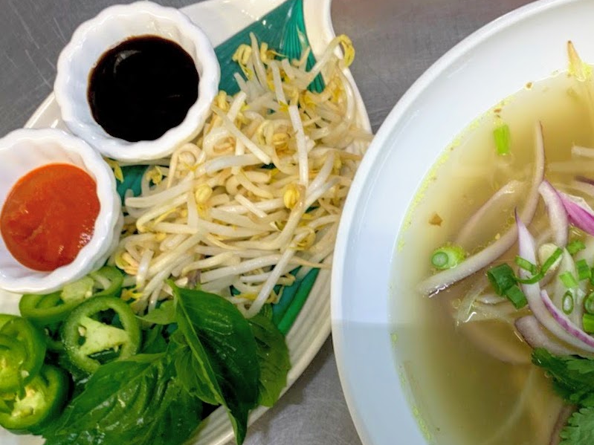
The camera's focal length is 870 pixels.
Question: How far away does the herb garnish at pixel (161, 400) sit from the point where this was shot?
A) 344 mm
B) 199 mm
Answer: A

Question: How far is the herb garnish at pixel (161, 400) from the small white sauce dish at pixel (110, 38)?
A) 90 mm
B) 158 mm
C) 51 mm
Answer: B

Question: Distance, the surface at (400, 198) to the sliced red onion at pixel (495, 246)?
A) 8 mm
B) 41 mm
C) 19 mm
Answer: B

Question: How far does the camera sit from the sliced red onion at pixel (495, 246)?
A) 333 mm
B) 83 mm
C) 166 mm
Answer: A

Question: So how far is the surface at (386, 423) from the surface at (211, 388)?
A) 67 mm
B) 33 mm
C) 16 mm
D) 138 mm
Answer: A

